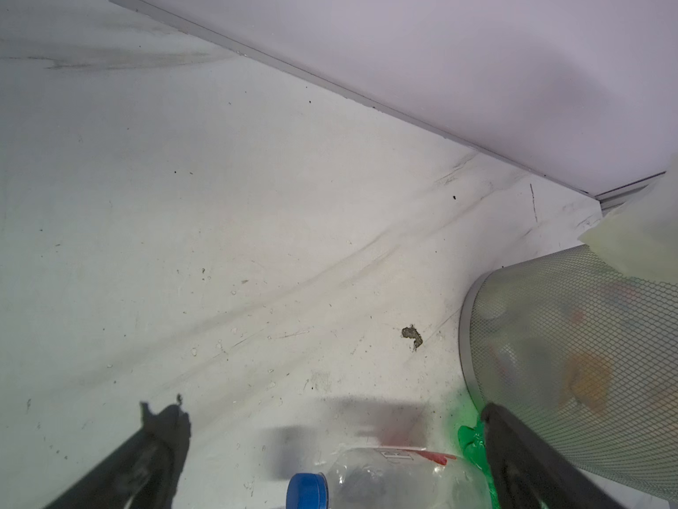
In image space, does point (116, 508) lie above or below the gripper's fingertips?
Point (116, 508) appears below the gripper's fingertips in the image.
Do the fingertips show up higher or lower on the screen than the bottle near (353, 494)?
The fingertips are higher in the photo.
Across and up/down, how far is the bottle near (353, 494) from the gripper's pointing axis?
Shift 1.1 cm to the right and 18.7 cm down.
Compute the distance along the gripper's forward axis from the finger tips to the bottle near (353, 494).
Looks like 7.2 cm.
